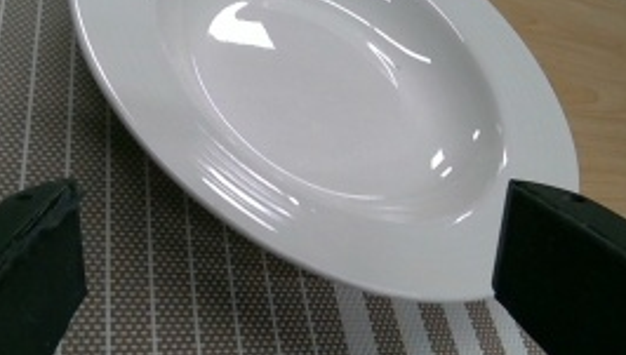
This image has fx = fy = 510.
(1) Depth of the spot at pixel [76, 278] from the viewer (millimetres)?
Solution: Approximately 82 millimeters
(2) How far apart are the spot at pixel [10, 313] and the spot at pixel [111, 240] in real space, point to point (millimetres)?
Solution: Approximately 89 millimeters
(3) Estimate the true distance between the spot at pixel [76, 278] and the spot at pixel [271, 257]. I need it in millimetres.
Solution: Approximately 96 millimeters
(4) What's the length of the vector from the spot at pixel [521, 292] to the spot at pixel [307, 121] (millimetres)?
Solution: Approximately 130 millimeters
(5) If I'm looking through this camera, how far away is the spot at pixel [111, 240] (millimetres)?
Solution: Approximately 149 millimeters
